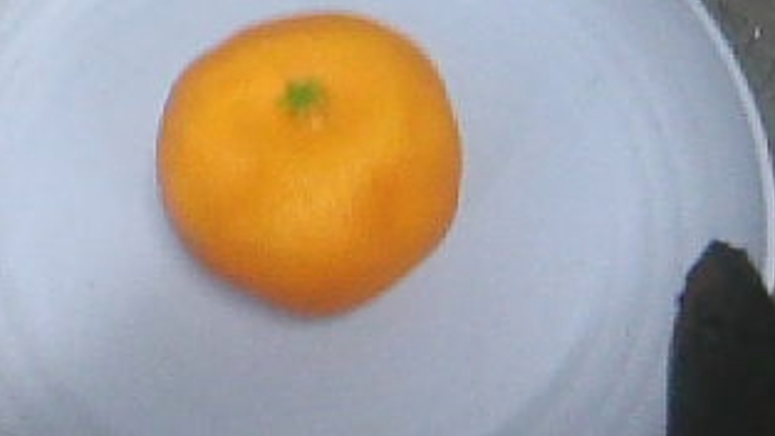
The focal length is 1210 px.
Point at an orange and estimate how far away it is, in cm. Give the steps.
Pixel: (308, 139)
Opposite edges: (185, 244), (439, 75)
Span in the image = sqrt((439 - 185)^2 + (244 - 75)^2) = 305 px
Actual span: about 7.0 cm
Depth = focal length * actual span / span in the image = 1210 * 7.0 / 305 = 27.8 cm
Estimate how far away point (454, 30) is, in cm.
34.7
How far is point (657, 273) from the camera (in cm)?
30.3
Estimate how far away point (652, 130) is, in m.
0.32
